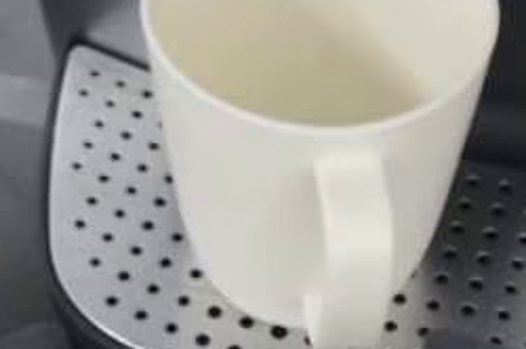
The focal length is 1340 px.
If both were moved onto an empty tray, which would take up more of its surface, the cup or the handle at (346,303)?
the cup

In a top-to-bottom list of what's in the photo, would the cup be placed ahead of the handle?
yes

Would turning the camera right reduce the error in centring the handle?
yes

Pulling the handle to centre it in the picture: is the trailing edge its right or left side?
right

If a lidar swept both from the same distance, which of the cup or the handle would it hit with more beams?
the cup

